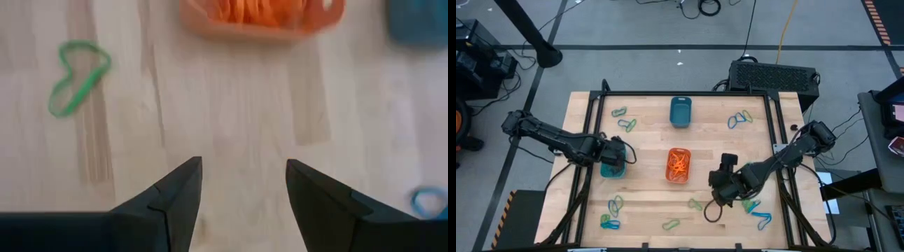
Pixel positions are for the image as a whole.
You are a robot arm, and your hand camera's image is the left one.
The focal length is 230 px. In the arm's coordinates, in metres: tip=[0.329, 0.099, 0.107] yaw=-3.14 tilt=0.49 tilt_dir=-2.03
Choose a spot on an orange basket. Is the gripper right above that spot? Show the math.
Orange basket: pixel (262, 17)
Going straight down, the gripper lands at: (207, 155)
Gap right in the picture: about 0.047 m
Gap up in the picture: about 0.131 m
Picture right, in the arm's axes = (cos(yaw), sin(yaw)) = (cos(-3.14), sin(-3.14)) = (-1.000, -0.002)
Picture up, in the arm's axes = (-sin(yaw), cos(yaw)) = (0.002, -1.000)
Move = gap right * picture right + gap up * picture up = 0.047 * (-1.000, -0.002) + 0.131 * (0.002, -1.000) = (-0.047, -0.131) m
Goal = tip + move = (0.329, 0.099) + (-0.047, -0.131) = (0.282, -0.032) m
Distance to move = sqrt((-0.047)^2 + (-0.131)^2) = 0.139 m
Lined up (within 0.02 m)? 0.139 >= 0.02, so no
